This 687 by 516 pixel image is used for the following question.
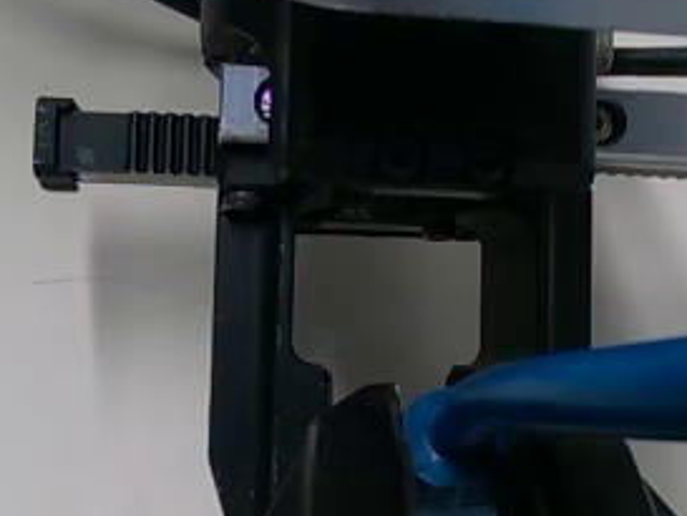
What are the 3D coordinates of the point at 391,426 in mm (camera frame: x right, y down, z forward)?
(4, 14, 80)

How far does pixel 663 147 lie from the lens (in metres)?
0.129

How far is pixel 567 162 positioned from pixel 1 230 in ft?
0.341

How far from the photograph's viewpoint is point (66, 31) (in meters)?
0.197

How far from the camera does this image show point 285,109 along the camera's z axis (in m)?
0.113

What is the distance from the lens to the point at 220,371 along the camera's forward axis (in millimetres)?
124

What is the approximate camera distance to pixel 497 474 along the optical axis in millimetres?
79

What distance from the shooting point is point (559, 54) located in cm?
11.5

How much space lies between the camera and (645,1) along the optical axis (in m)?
0.068

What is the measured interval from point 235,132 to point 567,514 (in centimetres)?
6.7

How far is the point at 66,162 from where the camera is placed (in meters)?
0.134

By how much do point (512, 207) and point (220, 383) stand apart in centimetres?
4.2

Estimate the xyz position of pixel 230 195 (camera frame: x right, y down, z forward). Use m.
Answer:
(-0.014, -0.008, 0.124)

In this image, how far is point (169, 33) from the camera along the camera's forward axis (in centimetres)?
19.9

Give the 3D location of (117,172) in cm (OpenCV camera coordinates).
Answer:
(-3.0, -1.1, 13.4)

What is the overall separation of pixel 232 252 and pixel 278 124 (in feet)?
0.063

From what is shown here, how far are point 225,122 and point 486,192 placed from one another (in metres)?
0.032
